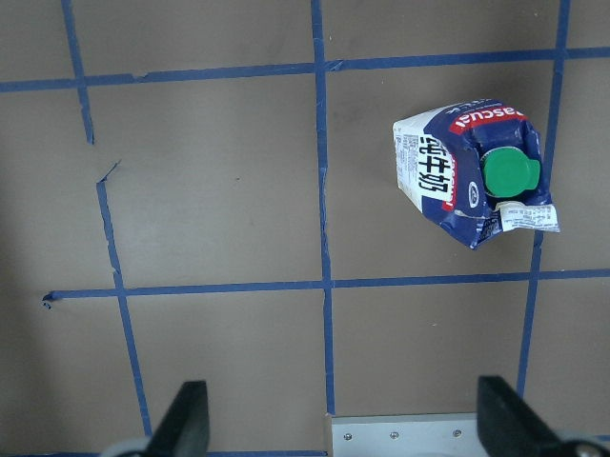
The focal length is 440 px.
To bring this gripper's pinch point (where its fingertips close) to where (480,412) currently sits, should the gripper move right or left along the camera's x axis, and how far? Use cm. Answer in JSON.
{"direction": "right", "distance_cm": 4.4}

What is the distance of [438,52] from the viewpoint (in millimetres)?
437

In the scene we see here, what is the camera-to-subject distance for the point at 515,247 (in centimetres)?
49.9

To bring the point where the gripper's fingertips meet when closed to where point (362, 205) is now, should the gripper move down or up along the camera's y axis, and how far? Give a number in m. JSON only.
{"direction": "up", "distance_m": 0.083}

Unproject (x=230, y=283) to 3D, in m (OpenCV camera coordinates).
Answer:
(-0.095, 0.068, 0.520)

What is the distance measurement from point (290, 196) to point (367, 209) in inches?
3.42

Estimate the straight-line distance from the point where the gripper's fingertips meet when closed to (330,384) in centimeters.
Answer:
42.6

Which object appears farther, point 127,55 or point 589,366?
point 589,366

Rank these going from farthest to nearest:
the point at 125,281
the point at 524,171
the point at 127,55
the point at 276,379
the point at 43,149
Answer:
the point at 276,379 > the point at 125,281 > the point at 43,149 > the point at 127,55 > the point at 524,171

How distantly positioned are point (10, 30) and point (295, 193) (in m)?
0.33

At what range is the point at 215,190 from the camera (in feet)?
1.59

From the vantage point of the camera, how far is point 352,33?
1.422 feet

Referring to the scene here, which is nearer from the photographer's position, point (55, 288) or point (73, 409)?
point (55, 288)

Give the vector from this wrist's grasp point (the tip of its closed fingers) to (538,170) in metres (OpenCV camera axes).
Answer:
(0.135, -0.095, 0.121)

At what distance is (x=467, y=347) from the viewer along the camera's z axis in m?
0.54

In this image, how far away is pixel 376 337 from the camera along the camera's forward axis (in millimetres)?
538

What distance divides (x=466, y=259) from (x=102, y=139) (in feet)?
1.39

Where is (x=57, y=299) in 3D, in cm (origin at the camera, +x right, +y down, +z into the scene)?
(-30.6, 9.0, 53.1)

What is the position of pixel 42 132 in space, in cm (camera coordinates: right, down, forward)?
(-28.7, -9.9, 47.0)

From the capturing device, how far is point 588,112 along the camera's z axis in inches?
17.80

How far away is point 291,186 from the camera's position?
0.48m

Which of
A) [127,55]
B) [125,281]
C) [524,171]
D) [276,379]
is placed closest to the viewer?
[524,171]

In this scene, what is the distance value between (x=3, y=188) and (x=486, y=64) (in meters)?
0.54

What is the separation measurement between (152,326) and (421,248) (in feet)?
1.11

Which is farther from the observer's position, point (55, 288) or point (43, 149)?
point (55, 288)

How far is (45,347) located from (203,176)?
0.31 meters

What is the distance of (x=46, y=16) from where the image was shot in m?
0.43
